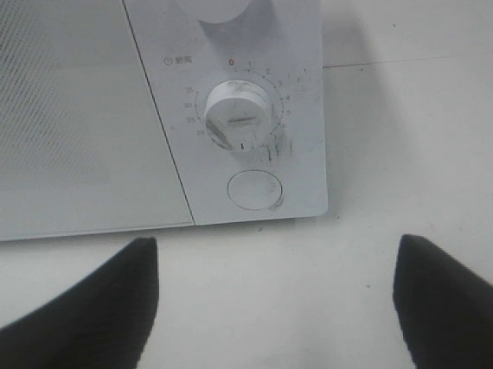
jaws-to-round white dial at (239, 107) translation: 1.7 centimeters to the left, 1.6 centimeters up, 11.6 centimeters forward
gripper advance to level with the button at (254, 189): 15.3 centimeters
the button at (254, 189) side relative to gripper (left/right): left
